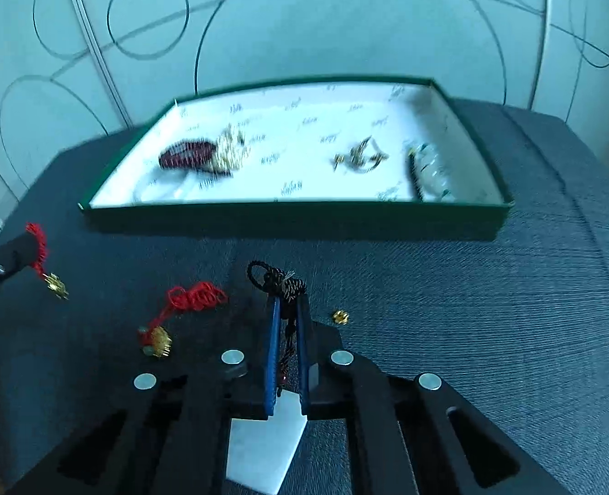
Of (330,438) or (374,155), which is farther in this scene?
(374,155)

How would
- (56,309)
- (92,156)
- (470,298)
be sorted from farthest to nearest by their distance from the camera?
1. (92,156)
2. (56,309)
3. (470,298)

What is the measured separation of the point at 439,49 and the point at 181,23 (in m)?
0.369

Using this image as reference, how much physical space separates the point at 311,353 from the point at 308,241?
0.362 feet

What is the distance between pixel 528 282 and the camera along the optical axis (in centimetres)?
14.1

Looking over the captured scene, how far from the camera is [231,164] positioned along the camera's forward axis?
235 mm

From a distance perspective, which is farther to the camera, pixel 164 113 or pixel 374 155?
pixel 164 113

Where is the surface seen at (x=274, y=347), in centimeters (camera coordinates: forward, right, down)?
(8.3, -0.9, 3.1)

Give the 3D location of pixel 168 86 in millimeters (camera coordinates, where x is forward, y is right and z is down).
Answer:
(360, -217, -258)

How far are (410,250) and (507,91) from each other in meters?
0.386

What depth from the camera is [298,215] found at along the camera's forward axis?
0.543 ft

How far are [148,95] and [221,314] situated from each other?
1.381ft

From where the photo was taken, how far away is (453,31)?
0.259 metres

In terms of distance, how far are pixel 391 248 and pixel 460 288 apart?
0.051 metres

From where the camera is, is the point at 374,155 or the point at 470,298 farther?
the point at 374,155

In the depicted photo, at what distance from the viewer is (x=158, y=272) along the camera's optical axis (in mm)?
181

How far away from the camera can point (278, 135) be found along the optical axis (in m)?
0.268

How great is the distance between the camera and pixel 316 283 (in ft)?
0.536

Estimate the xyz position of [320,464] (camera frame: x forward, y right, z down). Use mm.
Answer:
(102, 9, 101)

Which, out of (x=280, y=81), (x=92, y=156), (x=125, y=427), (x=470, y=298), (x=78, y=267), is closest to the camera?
(x=125, y=427)

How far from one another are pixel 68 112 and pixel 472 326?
0.703 m

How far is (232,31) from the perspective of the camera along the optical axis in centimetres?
29.2

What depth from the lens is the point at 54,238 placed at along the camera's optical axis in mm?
227
